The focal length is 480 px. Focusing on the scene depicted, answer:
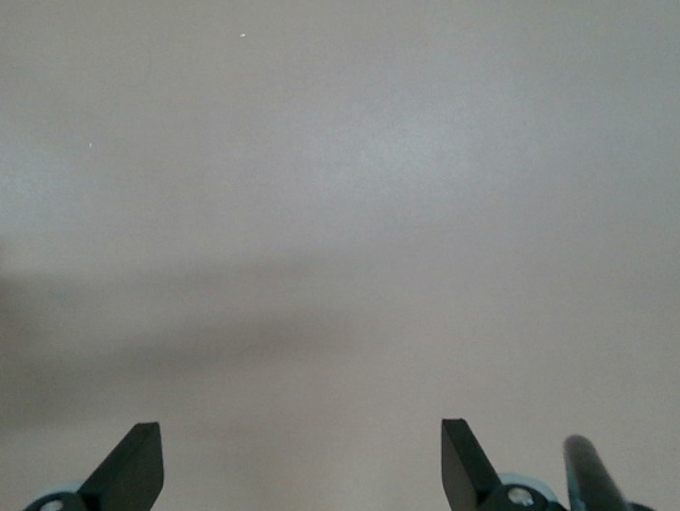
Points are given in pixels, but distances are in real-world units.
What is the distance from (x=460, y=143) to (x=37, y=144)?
0.545 m

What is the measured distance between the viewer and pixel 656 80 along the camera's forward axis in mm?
605

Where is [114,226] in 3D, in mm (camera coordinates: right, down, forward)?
(-295, -38, 616)

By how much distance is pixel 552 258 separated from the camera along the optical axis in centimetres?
63.1

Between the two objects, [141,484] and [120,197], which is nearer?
[141,484]

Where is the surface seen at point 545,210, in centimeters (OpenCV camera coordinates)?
(26.9, -5.9, 62.3)

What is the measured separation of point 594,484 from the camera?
0.108 m

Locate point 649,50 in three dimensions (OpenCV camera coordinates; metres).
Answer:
(0.392, -0.259, 0.600)

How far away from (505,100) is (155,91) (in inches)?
17.50

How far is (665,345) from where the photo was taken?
64.8 centimetres

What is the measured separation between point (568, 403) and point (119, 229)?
651 mm

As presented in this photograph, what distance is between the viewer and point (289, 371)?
64.3cm

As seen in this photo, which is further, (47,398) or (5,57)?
(47,398)

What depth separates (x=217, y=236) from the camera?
0.620 m

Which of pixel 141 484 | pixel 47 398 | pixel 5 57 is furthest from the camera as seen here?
pixel 47 398

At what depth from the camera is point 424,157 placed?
2.009 ft

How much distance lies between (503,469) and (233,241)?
0.490 meters

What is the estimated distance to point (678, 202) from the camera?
24.58 inches

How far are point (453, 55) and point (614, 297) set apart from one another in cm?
38.4

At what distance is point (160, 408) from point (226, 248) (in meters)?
0.241

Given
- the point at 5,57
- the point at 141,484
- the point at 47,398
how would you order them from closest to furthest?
the point at 141,484, the point at 5,57, the point at 47,398

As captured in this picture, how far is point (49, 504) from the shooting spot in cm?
10.0
